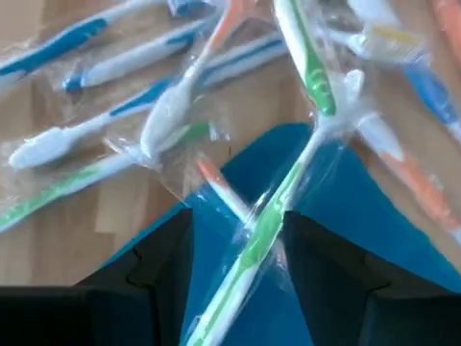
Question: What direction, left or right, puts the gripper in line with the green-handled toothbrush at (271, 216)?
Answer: Right.

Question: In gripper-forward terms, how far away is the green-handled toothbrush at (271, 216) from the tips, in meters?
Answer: 0.037 meters.

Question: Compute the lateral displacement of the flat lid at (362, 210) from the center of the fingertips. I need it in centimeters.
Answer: 7.3 centimeters to the right.

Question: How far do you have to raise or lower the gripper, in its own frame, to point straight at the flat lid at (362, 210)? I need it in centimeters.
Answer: 2.1 centimeters down.

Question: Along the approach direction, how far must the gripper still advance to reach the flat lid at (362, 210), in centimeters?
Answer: 5.7 centimeters.

